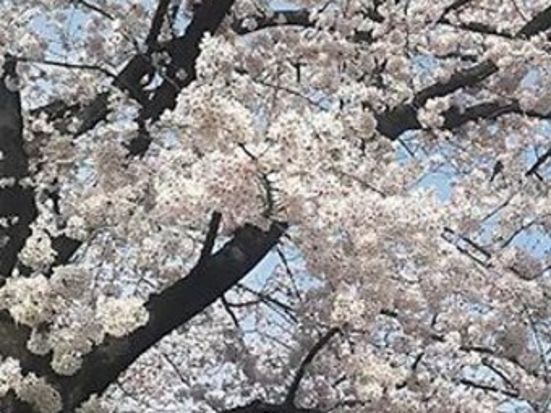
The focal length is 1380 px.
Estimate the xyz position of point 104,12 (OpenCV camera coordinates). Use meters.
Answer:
(-0.94, -1.08, 7.89)

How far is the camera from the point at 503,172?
8259mm

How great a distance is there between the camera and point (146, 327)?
6981mm

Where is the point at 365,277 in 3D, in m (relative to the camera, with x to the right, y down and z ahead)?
(0.39, 0.31, 5.98)

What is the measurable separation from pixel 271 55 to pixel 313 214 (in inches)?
86.2

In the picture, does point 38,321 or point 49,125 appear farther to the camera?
point 49,125

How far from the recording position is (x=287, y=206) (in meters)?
5.27

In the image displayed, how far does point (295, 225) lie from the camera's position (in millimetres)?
5905

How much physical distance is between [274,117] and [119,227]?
0.89 meters

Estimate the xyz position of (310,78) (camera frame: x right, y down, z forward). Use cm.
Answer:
(19, -67, 733)

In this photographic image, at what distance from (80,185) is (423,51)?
2.01 metres

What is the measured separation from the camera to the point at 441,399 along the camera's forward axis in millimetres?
6881

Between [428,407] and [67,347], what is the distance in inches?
80.3

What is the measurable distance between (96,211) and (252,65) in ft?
4.60

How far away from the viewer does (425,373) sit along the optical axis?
6.95 metres

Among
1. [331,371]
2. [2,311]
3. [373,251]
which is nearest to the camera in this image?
[373,251]

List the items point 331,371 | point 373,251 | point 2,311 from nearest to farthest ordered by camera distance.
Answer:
point 373,251
point 2,311
point 331,371

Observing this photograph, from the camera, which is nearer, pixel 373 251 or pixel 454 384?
pixel 373 251

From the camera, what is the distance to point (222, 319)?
32.5 feet

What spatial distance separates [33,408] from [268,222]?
1847 mm

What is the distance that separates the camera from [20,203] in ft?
23.7

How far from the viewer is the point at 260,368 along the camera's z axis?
9.17 meters

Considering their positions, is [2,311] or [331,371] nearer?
[2,311]
